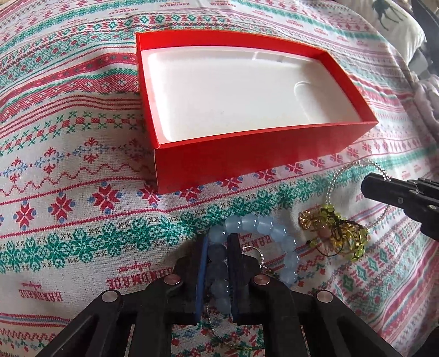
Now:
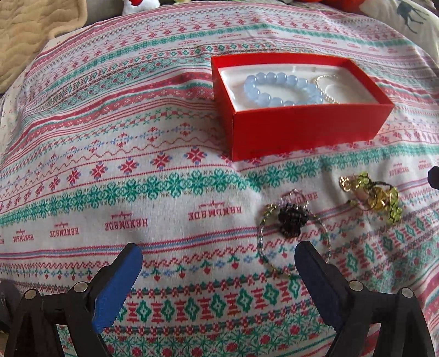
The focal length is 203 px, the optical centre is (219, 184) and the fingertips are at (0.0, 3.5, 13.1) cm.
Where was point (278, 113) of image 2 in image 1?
[220, 140]
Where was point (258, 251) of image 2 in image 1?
[200, 321]
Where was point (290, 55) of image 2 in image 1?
[247, 36]
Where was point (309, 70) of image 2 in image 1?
[274, 59]
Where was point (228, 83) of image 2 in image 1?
[159, 75]
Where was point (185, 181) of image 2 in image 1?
[96, 240]
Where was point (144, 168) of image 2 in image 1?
[42, 219]
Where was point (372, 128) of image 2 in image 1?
[342, 142]
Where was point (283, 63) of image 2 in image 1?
[238, 46]
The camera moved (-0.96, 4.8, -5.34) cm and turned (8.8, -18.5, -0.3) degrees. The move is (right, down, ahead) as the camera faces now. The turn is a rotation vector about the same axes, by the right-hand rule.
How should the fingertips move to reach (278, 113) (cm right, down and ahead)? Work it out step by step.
Same point in image 1: (220, 140)
Lens distortion: too large to triangulate
Estimated depth ≈ 13.8 cm
Right of the camera ≈ 4.4 cm
Down from the camera ≈ -5.3 cm
From the fingertips = (right, down, depth) - fingertips = (4.4, -5.3, 13.8) - (0.0, 3.5, 13.1) = (4.4, -8.8, 0.7) cm
Between the fingers? no
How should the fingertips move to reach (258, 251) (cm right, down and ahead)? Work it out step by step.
Same point in image 1: (200, 321)
Lens distortion: too large to triangulate
Estimated depth ≈ 14.0 cm
Right of the camera ≈ 2.9 cm
Down from the camera ≈ 4.9 cm
From the fingertips = (right, down, depth) - fingertips = (2.9, 4.9, 14.0) - (0.0, 3.5, 13.1) = (2.9, 1.4, 0.9) cm
Between the fingers? maybe
